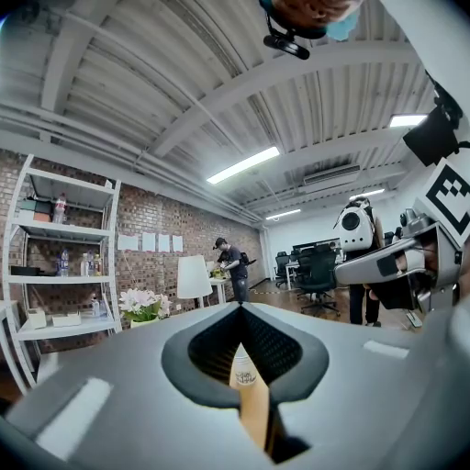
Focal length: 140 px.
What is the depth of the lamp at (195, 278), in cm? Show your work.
Physical span: about 16.8 cm
Endpoints: (195, 256), (195, 297)
Span in pixels = 297 - 256 = 41 px
Depth = focal length * physical span / span in pixels = 140 * 16.8 / 41 = 57.4 cm
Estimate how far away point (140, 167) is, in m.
1.69
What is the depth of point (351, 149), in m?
1.84
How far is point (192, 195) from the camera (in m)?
2.95
